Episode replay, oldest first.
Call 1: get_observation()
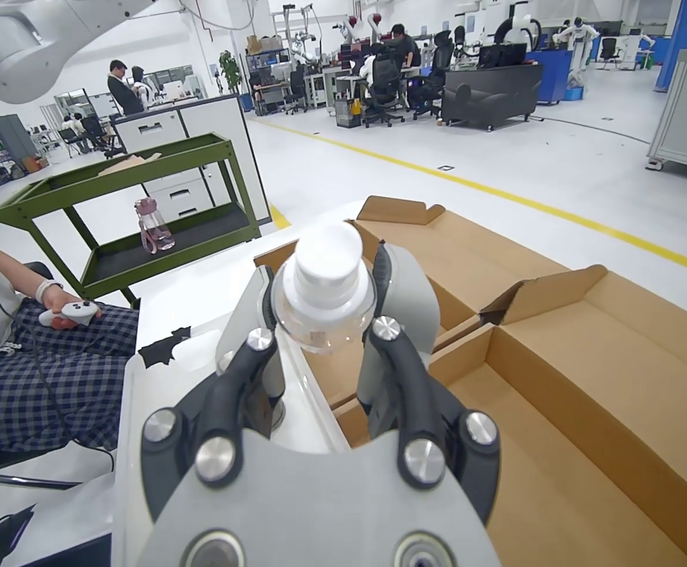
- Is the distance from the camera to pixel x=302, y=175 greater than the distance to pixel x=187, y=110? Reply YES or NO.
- YES
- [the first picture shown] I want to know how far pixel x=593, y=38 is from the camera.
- 4.14 m
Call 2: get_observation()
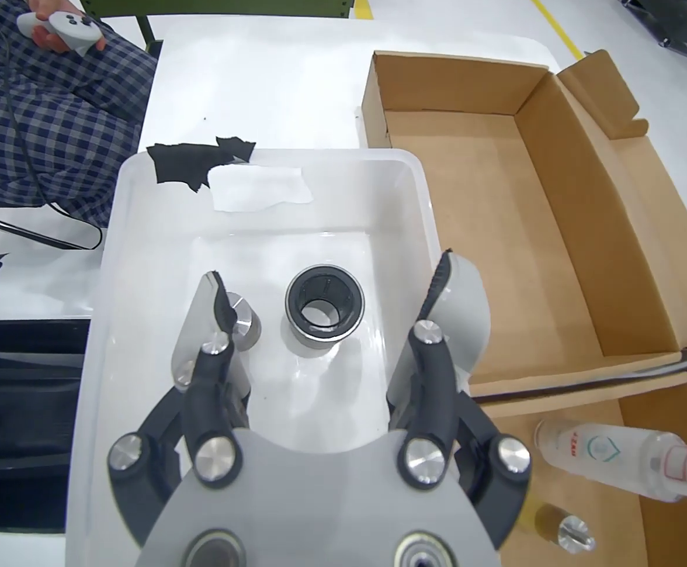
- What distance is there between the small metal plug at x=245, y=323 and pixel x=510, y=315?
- 0.24 m
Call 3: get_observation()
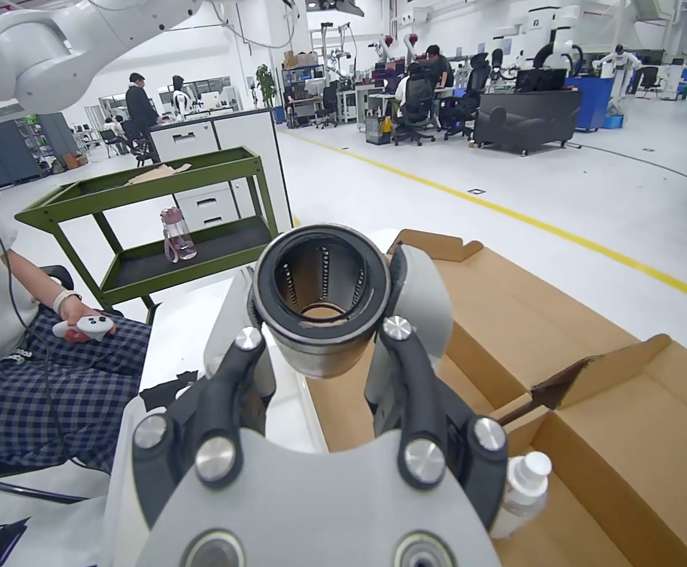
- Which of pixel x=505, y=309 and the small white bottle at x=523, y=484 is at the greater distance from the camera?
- pixel x=505, y=309
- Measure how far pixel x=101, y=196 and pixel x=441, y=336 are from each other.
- 0.99 m
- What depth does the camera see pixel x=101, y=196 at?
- 0.73 m
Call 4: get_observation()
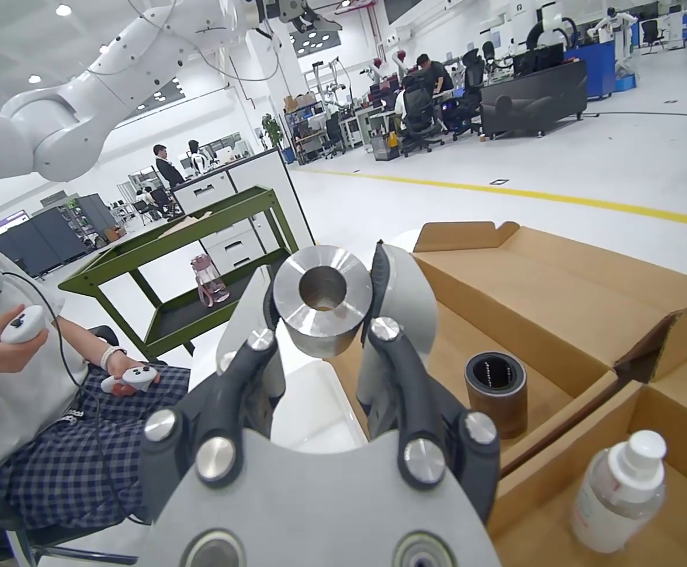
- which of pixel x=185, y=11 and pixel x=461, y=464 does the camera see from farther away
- pixel x=185, y=11
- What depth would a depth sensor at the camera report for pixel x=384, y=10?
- 5.46 m
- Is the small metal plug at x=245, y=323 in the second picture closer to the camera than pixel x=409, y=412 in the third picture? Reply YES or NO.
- NO
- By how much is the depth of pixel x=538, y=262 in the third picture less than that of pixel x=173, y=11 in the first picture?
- 3.03 m
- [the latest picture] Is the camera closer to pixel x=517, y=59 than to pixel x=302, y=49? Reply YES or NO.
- YES
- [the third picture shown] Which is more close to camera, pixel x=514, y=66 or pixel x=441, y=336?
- pixel x=441, y=336
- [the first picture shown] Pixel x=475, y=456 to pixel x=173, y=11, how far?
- 7.60 m
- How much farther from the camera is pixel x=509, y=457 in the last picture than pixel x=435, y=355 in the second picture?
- 0.13 m
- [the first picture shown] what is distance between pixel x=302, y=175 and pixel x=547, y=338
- 2.75 m
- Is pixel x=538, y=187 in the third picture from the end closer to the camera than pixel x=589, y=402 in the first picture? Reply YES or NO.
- NO
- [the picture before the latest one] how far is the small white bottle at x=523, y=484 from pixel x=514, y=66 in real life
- 4.33 m
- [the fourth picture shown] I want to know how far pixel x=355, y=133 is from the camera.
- 5.46 m
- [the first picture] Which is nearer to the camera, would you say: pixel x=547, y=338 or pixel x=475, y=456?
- pixel x=475, y=456
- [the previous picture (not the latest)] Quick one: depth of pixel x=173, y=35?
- 4.70 m
